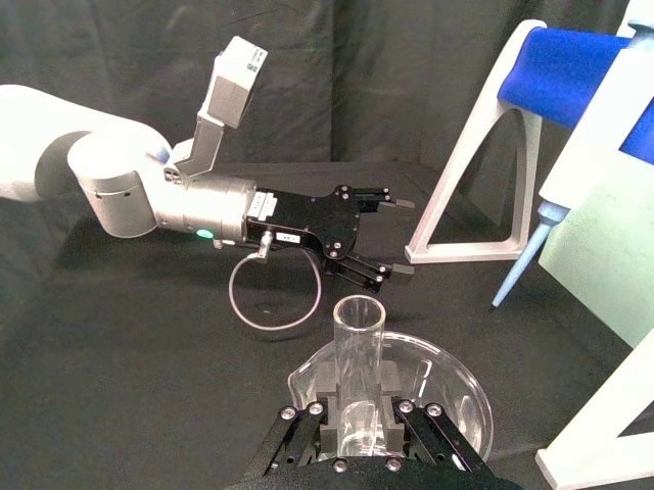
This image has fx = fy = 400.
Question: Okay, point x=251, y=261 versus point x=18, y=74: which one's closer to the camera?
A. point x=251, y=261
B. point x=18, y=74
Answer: A.

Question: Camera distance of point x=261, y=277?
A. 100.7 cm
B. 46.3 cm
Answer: B.

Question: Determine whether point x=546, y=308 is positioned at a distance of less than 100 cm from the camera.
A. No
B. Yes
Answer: B.

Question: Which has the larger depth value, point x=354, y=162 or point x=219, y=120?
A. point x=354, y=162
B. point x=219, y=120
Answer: A.

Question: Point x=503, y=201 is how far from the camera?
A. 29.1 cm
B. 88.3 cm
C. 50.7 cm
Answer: B.

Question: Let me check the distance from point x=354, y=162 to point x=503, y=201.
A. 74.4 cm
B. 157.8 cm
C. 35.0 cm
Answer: C.

